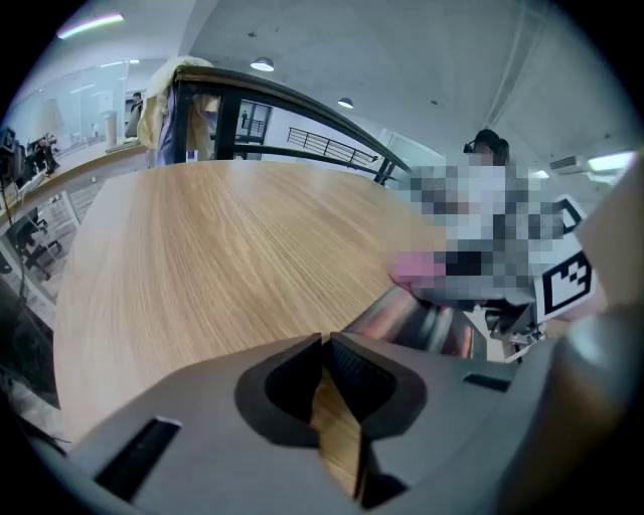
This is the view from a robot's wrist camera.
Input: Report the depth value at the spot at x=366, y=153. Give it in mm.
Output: 5083 mm.
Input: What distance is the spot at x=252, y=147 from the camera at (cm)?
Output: 47.4 cm.
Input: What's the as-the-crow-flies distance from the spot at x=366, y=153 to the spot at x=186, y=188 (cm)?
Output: 658.8 cm.
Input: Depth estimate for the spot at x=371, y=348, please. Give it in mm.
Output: 77 mm.
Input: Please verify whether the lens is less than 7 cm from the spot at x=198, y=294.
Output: No.
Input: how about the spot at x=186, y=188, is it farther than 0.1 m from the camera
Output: Yes.
